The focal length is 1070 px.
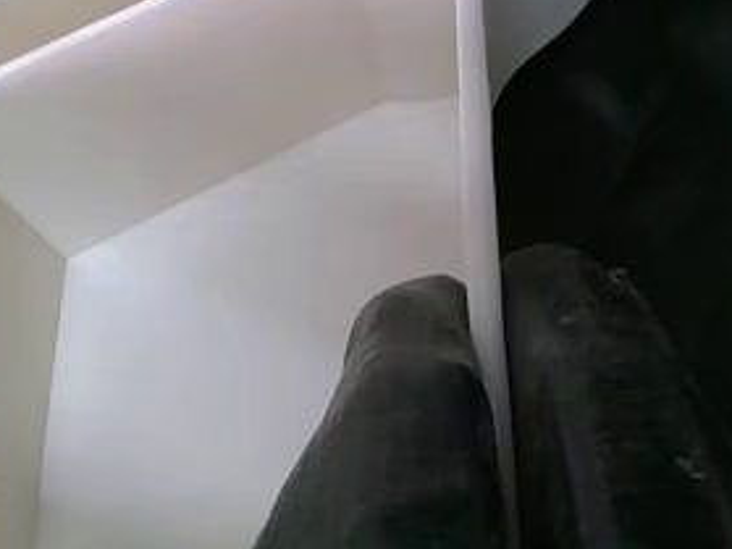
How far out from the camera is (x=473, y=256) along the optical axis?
0.09 m

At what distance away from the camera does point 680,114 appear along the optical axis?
15.3cm

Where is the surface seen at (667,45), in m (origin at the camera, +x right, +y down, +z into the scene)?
(0.046, -0.035, 0.159)

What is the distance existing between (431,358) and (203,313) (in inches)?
2.96

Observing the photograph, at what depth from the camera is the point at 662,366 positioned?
7.1 cm

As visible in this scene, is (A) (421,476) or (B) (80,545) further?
(B) (80,545)

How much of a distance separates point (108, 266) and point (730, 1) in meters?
0.10

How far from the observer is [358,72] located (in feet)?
0.46

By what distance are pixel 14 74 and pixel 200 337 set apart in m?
0.04

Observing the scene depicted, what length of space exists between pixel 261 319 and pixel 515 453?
73mm

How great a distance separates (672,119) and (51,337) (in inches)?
3.68

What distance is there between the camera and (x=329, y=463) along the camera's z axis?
0.221 ft

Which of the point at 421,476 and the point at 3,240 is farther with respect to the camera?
the point at 3,240

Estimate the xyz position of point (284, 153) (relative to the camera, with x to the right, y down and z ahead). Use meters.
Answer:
(-0.011, -0.017, 0.150)

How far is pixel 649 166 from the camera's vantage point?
0.15 metres

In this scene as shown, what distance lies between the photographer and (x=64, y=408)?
0.14m

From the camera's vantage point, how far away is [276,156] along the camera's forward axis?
5.91 inches

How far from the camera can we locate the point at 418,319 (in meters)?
0.08

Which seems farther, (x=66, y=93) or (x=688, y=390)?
(x=66, y=93)

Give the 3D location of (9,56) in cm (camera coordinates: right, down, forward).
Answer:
(-4.8, -3.0, 14.3)
